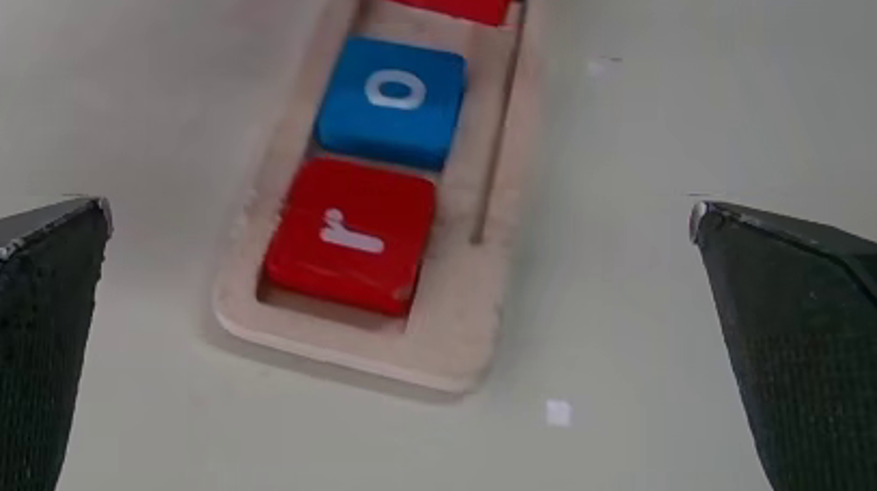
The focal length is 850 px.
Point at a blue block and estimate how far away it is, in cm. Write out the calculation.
Pixel: (391, 108)
Endpoints: (328, 91), (458, 114)
Apparent span = √((458 - 328)² + (114 - 91)²) = 132 px
Physical span ≈ 3.0 cm
Depth = focal length × physical span / apparent span = 850 × 3.0 / 132 = 19.3 cm
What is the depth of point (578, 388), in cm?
16.4
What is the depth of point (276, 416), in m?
0.159
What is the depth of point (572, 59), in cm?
21.5
